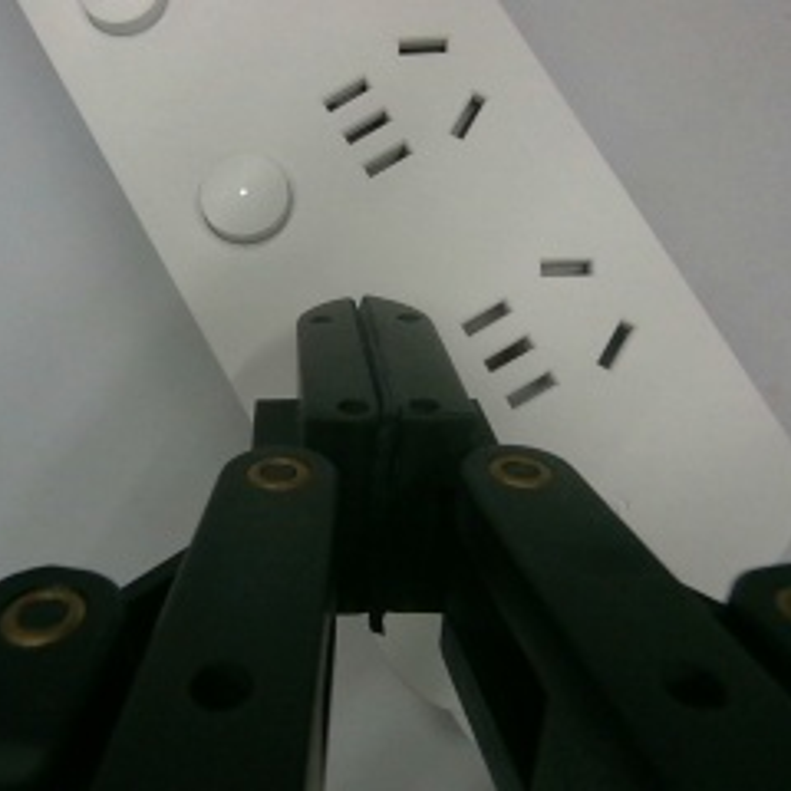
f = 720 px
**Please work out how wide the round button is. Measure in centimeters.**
1.4 centimeters

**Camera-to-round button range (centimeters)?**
Estimated at 11.3 centimeters.

